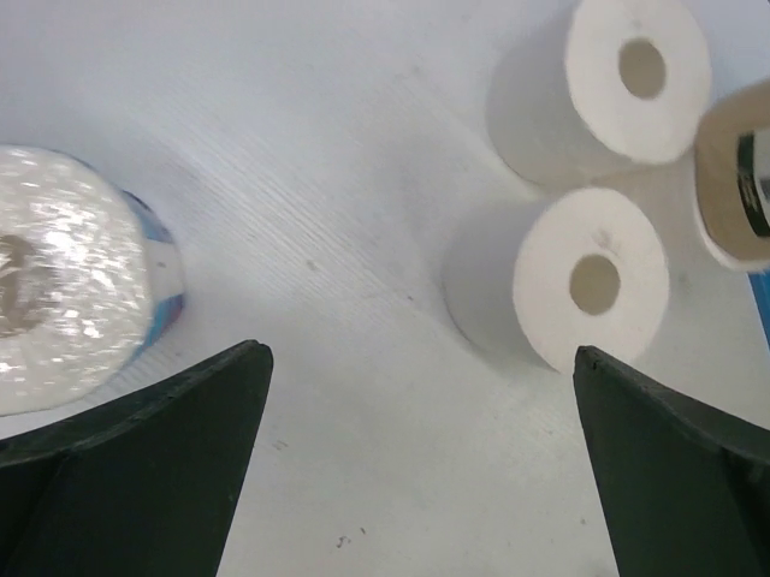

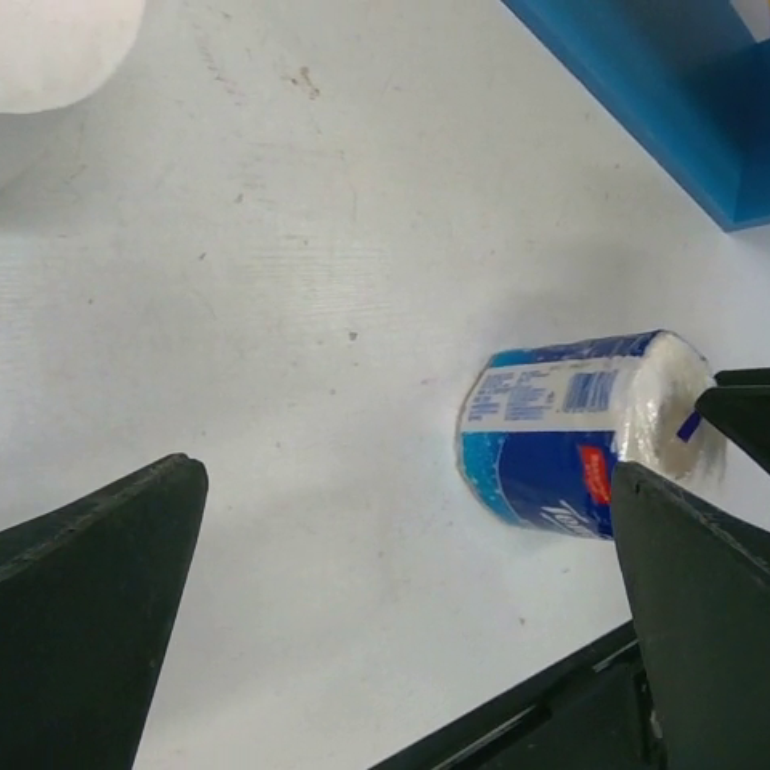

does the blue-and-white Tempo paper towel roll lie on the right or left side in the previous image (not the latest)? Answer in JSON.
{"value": "left"}

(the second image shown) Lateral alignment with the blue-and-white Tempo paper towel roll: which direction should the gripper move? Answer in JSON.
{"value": "right"}

